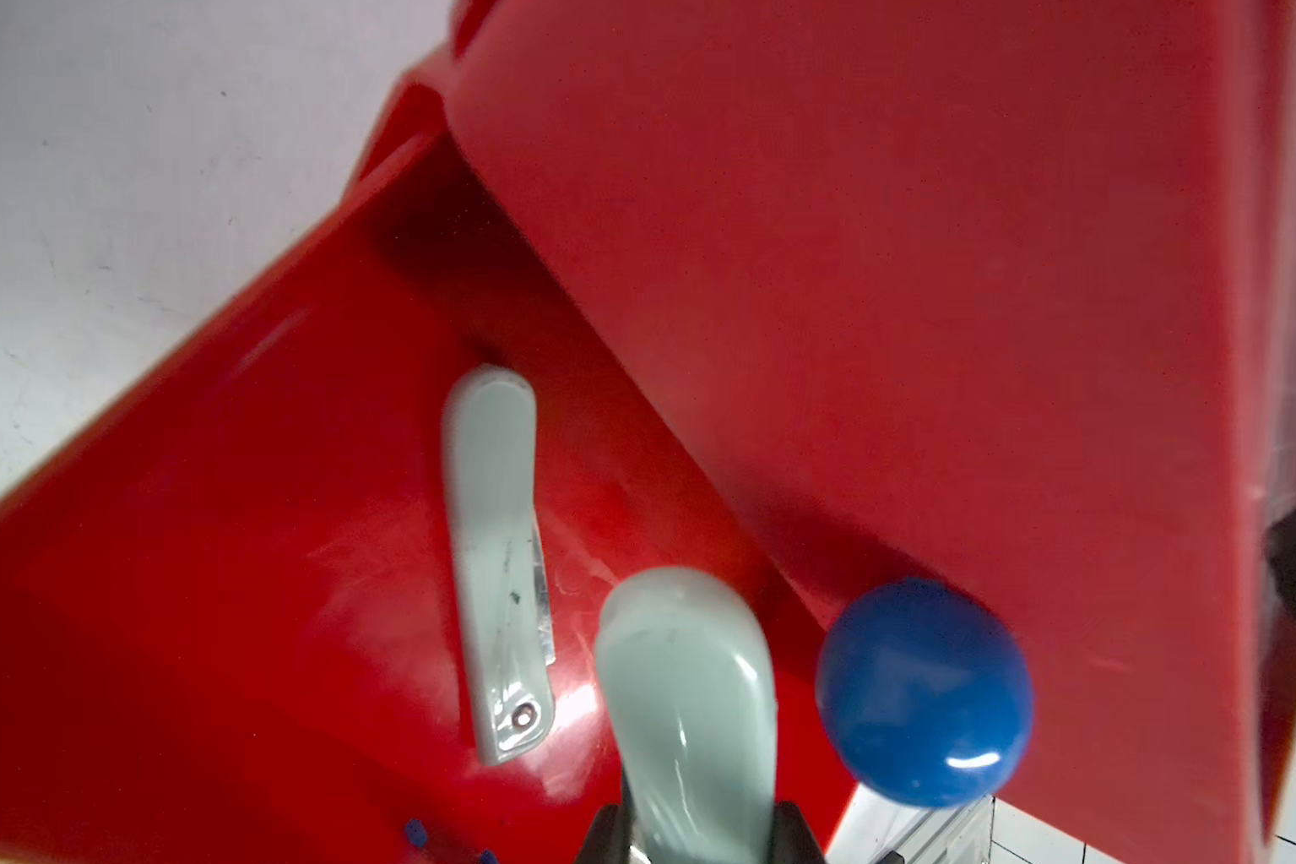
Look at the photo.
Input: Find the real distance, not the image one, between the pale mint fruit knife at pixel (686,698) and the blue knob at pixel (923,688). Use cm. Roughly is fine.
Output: roughly 3 centimetres
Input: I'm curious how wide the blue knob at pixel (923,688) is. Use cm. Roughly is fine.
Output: roughly 3 centimetres
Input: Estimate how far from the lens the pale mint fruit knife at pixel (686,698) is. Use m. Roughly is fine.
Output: roughly 0.08 metres
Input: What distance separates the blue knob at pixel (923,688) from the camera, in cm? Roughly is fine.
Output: roughly 7 centimetres
